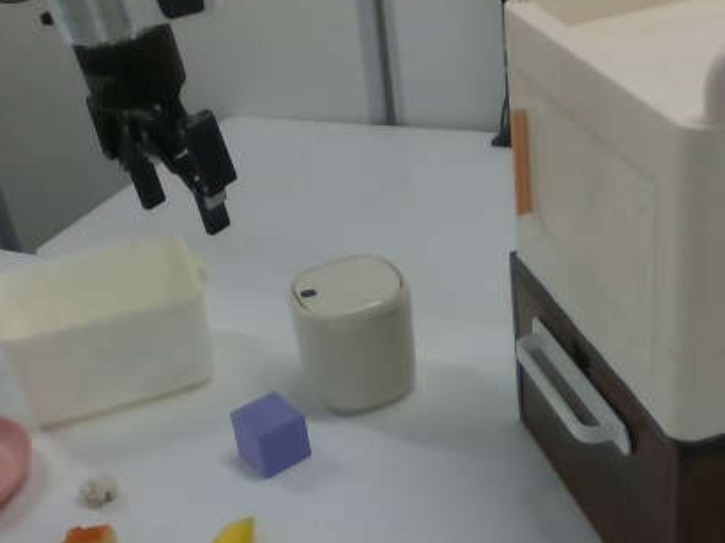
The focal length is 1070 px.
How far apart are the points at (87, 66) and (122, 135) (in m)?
0.074
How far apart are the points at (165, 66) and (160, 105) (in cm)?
2.9
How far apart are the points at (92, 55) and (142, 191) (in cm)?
15.2
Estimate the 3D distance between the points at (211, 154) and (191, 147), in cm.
1.6
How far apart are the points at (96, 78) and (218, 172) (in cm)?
11.3
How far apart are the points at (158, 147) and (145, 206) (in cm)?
10.0
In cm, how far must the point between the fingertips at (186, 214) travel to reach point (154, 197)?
4.4
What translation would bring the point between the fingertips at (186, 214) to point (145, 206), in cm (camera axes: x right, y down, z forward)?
-3.8, -1.1, 2.1
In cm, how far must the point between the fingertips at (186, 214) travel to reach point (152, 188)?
4.6
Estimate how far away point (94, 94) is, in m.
0.819
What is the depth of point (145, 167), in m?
0.917
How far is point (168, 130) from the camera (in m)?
0.824
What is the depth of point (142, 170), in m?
0.916
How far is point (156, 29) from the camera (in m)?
0.811
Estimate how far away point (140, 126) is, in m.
0.851
